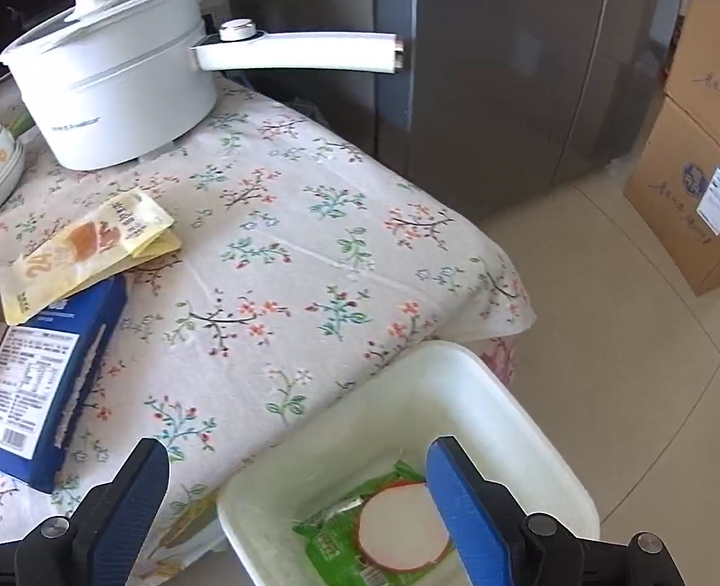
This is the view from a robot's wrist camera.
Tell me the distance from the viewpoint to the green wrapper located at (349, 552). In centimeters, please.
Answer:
approximately 41.4cm
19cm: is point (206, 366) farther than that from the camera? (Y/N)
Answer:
Y
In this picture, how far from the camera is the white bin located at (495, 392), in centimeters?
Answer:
approximately 29.2cm
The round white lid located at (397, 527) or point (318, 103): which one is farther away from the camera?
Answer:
point (318, 103)
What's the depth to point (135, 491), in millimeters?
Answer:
approximately 79mm
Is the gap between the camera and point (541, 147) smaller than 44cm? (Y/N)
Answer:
N
